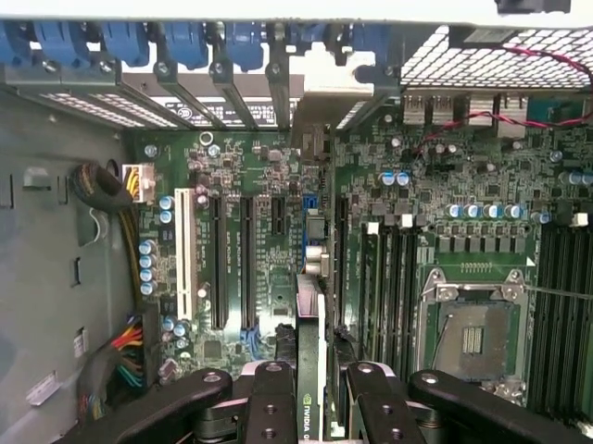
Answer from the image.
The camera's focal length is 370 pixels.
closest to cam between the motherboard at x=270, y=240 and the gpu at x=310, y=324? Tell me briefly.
Going with the gpu.
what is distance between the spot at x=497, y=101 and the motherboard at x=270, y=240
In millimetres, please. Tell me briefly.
Estimated: 162 mm.
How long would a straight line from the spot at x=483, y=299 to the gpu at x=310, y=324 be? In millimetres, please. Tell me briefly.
They're about 173 mm apart.
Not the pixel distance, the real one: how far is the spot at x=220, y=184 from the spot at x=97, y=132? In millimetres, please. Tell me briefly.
I'd say 77 mm.
